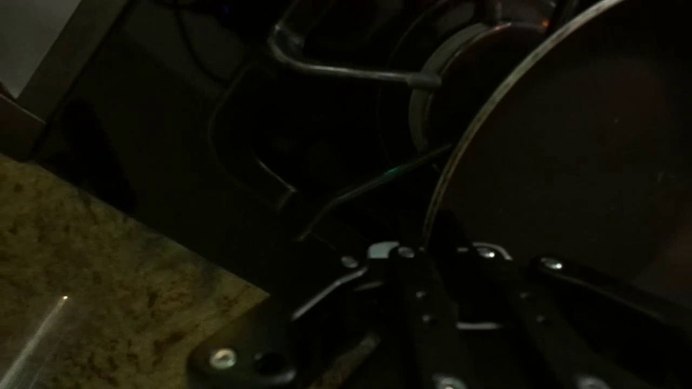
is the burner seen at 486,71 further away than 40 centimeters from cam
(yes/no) No.
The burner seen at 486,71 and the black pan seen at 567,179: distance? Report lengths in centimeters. 6.3 centimeters.
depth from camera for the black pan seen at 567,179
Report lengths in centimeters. 16.9 centimeters.
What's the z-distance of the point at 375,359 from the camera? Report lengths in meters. 0.086 meters.
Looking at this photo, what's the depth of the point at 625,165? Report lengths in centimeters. 16.9 centimeters.
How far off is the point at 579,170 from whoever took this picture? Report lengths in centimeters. 16.7 centimeters.
